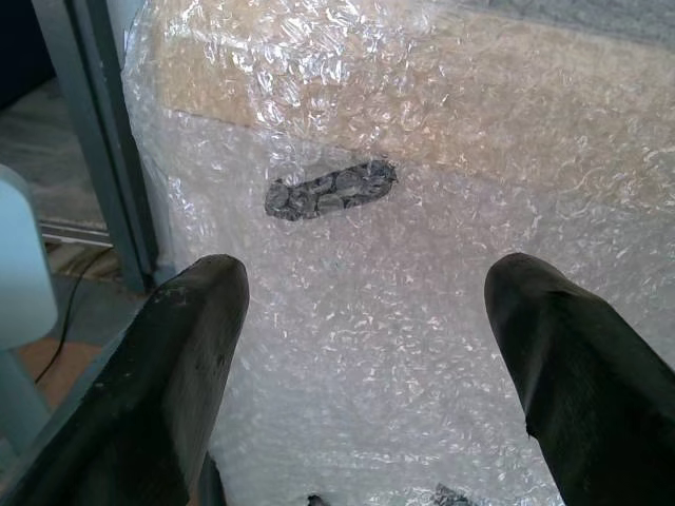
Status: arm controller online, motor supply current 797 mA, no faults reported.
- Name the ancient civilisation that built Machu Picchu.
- The Inca
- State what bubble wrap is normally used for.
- Protecting items during packing or shipping
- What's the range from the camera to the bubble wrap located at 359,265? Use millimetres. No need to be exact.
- Roughly 183 millimetres.
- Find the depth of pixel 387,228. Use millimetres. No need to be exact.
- Roughly 172 millimetres.
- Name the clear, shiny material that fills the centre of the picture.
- Bubble wrap
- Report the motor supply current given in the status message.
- The motor supply current is 797 mA.
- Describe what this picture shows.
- Two dark gripper fingers reach over a surface covered in clear bubble wrap, with a small dark elongated patch visible on it and a pale blue object at the left edge.
